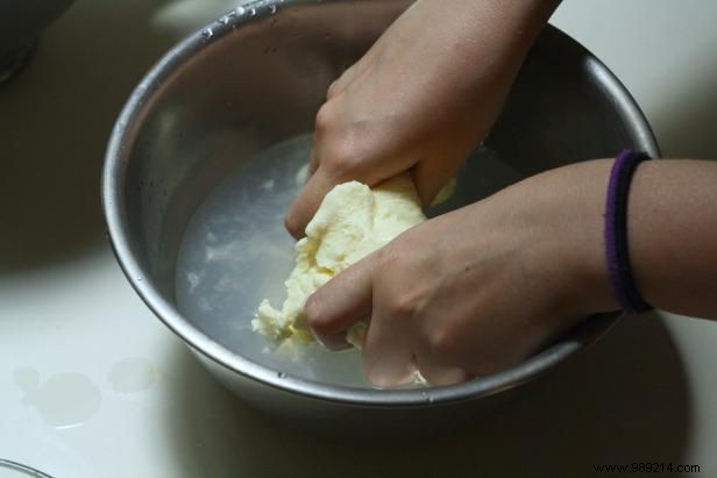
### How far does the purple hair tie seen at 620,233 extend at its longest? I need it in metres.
0.059 metres.

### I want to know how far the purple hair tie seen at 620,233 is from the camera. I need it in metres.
0.421 metres.

